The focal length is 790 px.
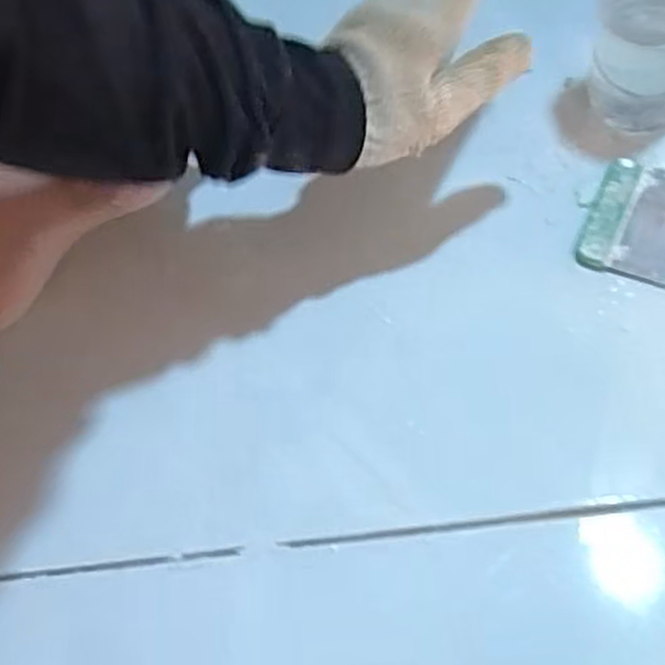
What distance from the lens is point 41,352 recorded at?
1.665 feet

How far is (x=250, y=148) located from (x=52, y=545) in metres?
0.238

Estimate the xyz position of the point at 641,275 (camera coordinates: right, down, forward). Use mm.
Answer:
(174, -32, 433)

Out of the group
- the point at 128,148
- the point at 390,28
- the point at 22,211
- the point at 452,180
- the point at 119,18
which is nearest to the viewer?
the point at 119,18

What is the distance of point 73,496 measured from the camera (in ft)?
1.475

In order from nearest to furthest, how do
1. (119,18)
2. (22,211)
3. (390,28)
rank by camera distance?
(119,18) < (390,28) < (22,211)

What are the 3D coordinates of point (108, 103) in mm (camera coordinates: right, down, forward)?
(-90, -93, 321)

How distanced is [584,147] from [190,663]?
0.372m

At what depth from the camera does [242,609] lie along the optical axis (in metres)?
0.409

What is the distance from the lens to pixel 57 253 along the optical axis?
0.477 meters

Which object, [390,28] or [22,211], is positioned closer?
[390,28]

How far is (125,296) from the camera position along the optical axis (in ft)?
1.689

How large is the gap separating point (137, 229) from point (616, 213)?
29.7 centimetres

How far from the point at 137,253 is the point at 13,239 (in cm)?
7.6

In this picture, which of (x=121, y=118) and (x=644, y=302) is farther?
(x=644, y=302)

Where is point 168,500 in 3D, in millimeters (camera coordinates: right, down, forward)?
(-88, 90, 437)

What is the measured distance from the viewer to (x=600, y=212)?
455 mm

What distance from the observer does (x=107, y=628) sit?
411 mm

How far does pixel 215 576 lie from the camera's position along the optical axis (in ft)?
1.355

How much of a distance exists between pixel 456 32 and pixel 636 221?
154mm

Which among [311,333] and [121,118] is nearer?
[121,118]

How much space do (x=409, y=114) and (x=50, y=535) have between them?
0.294 meters

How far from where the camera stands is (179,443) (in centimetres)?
45.2
